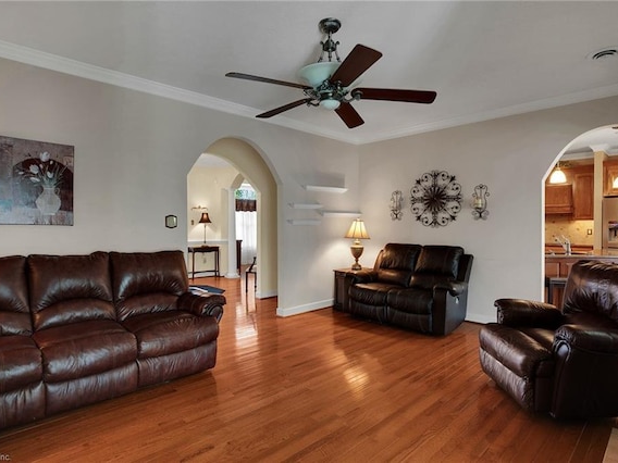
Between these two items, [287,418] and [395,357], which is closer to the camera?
[287,418]

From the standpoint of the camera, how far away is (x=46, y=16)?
2.67 metres

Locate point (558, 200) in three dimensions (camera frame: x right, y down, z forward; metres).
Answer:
(5.09, -0.63, 7.07)

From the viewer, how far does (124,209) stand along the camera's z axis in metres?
3.73

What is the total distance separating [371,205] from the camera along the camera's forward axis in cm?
611

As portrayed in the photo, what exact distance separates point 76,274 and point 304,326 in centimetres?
264

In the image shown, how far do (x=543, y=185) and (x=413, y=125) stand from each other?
1959 mm

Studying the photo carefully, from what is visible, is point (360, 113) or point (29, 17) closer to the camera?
point (29, 17)

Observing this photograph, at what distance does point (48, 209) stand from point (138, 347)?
5.21 ft

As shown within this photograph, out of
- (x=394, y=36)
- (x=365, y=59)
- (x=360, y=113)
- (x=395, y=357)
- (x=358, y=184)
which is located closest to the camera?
(x=365, y=59)

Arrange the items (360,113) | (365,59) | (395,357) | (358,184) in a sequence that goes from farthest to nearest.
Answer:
(358,184), (360,113), (395,357), (365,59)

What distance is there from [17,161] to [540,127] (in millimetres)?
5515

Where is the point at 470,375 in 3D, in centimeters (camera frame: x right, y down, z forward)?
(144, 128, 312)

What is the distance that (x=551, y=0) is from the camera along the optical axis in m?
2.36

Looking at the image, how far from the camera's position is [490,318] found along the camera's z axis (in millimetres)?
4708

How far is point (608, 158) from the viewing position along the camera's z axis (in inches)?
258

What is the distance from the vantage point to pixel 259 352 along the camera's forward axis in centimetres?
377

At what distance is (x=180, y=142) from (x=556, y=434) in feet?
14.0

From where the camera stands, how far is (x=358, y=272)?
207 inches

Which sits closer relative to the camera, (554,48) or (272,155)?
(554,48)

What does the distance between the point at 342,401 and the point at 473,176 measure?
3627 mm

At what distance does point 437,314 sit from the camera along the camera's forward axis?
13.6 feet

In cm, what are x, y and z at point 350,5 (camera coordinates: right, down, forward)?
(29, -155, 243)
